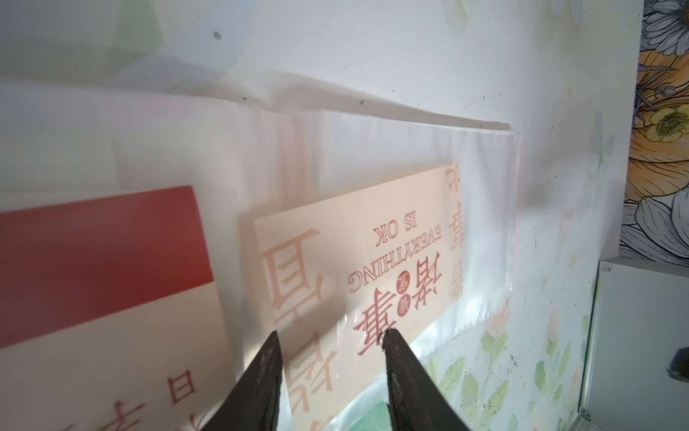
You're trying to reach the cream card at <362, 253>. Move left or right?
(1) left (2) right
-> 2
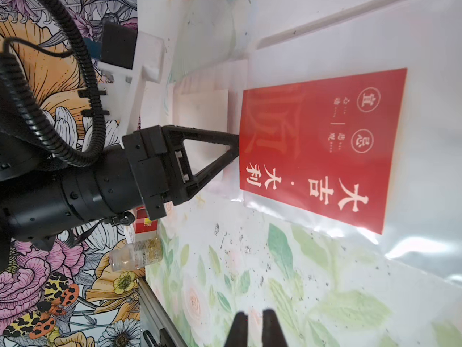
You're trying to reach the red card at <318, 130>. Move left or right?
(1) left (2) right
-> 2
